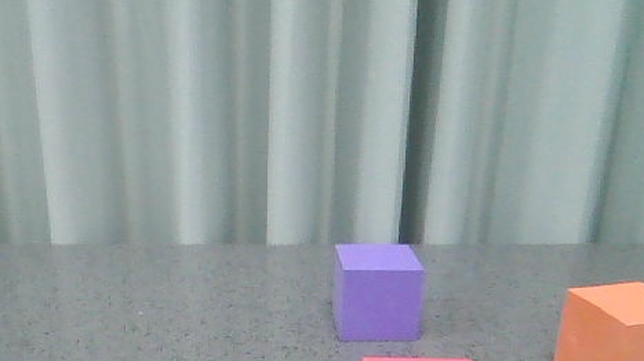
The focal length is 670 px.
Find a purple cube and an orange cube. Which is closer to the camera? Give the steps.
Purple cube: at (379, 277), depth ≈ 49.8 cm
Orange cube: at (628, 343), depth ≈ 41.5 cm
Compare the depths: 41.5 < 49.8
Closer: orange cube
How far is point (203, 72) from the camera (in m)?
0.66
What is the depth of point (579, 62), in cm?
68.3
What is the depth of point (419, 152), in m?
0.72
